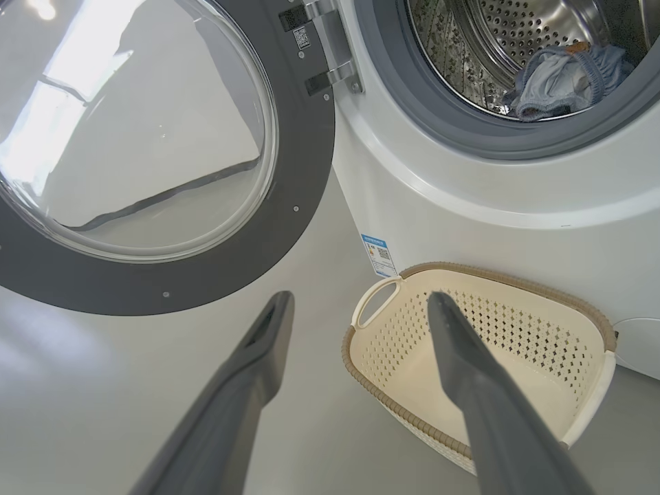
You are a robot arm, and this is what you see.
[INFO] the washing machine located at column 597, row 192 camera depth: 0.305 meters
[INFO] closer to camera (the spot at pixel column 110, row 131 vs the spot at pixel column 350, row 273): The spot at pixel column 110, row 131
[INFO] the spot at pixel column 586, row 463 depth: 0.348 meters
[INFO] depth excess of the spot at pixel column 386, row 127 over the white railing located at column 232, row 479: White railing not visible
